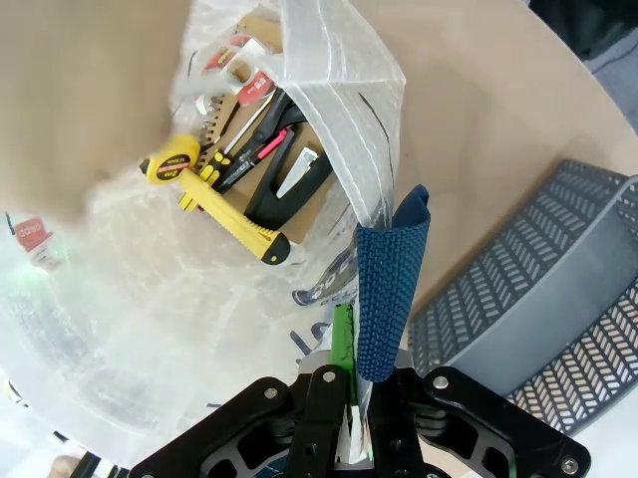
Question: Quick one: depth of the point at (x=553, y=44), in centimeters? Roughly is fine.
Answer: 27

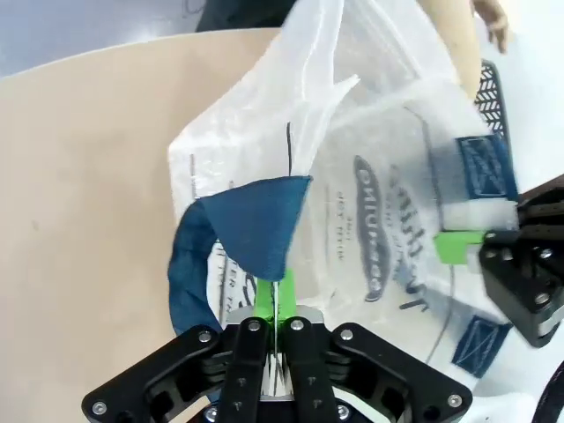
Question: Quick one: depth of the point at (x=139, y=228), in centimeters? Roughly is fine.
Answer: 35

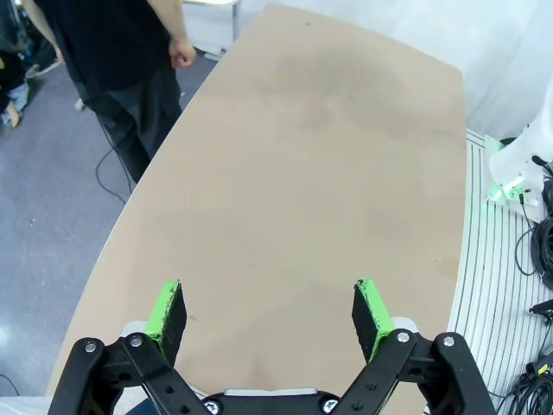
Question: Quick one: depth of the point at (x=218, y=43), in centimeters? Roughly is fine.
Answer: 156

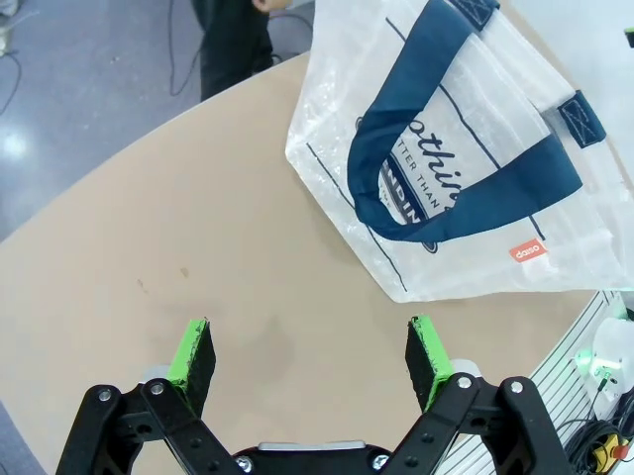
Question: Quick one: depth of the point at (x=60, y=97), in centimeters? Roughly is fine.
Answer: 114

